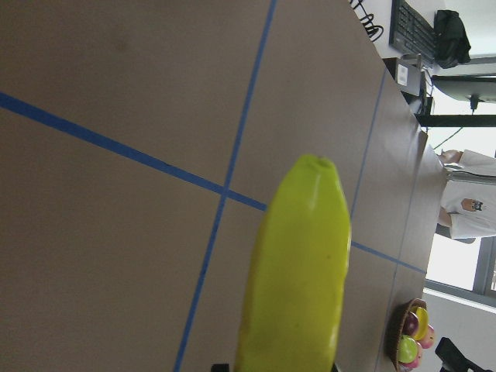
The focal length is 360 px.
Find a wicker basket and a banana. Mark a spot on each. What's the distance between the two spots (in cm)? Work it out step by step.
Wicker basket: pixel (398, 317), depth ≈ 111.6 cm
Banana: pixel (298, 266), depth ≈ 11.3 cm
Gap in the image plane ≈ 58.9 cm
Depth gap = 111.6 - 11.3 = 100.3 cm
Total distance = sqrt(gap in the image plane^2 + depth gap^2) = sqrt(58.9^2 + 100.3^2) = 116.3 cm
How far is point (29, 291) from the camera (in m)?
0.292
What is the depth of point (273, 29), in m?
0.483
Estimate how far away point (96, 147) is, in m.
0.319
